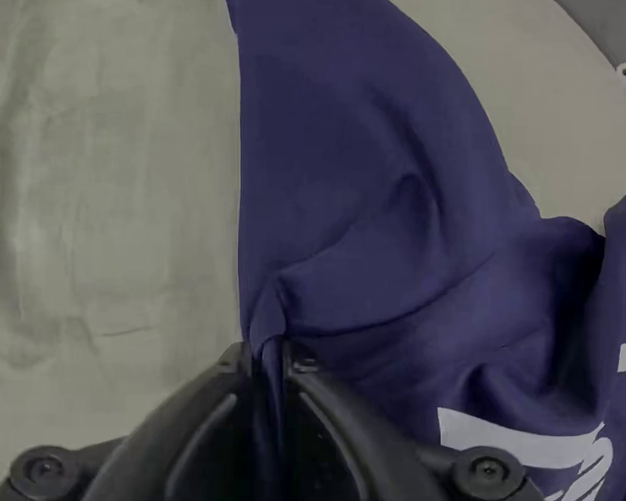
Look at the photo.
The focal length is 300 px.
The distance from the camera to the spot at pixel 113,281 is 10.9 cm.
The distance from the camera to the spot at pixel 309,22 is 13.6 cm.
The distance from the camera to the spot at pixel 53,237 is 10.7 cm.
